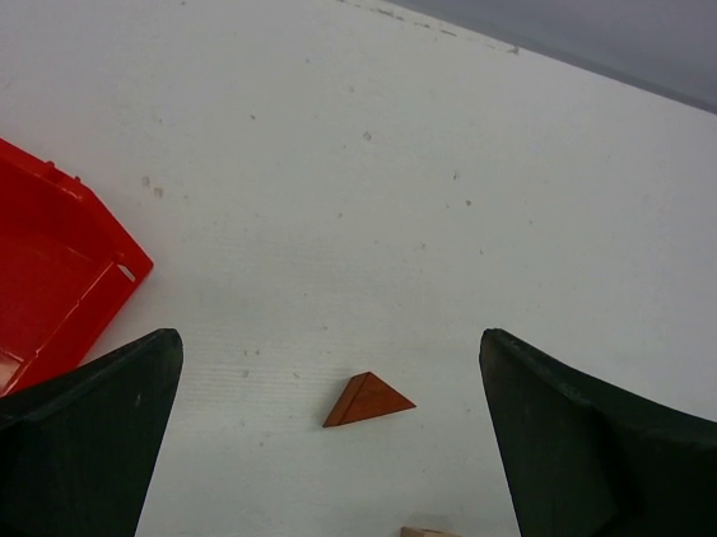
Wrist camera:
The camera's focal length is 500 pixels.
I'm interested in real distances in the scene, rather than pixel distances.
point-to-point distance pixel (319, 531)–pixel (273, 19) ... 41 cm.
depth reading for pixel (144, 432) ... 12 cm.
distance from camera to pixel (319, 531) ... 31 cm.
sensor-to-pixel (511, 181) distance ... 49 cm.
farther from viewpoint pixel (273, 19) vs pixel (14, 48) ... Pixel (273, 19).
